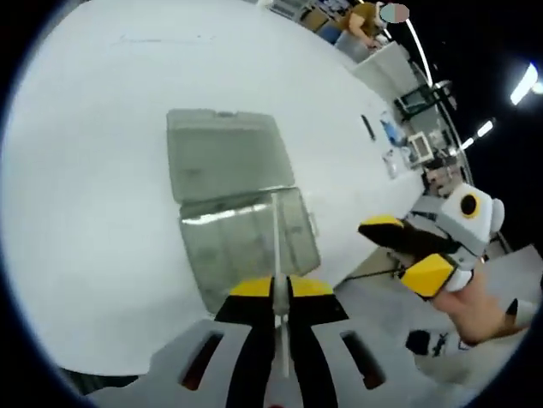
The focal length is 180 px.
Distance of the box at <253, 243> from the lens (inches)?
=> 10 inches
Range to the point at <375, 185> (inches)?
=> 20 inches
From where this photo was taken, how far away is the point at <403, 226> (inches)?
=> 5 inches
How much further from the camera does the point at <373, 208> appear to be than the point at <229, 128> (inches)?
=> 9 inches
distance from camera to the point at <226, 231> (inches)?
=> 9 inches
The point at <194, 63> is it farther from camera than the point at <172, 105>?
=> Yes
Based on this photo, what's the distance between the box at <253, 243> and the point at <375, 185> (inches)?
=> 18 inches
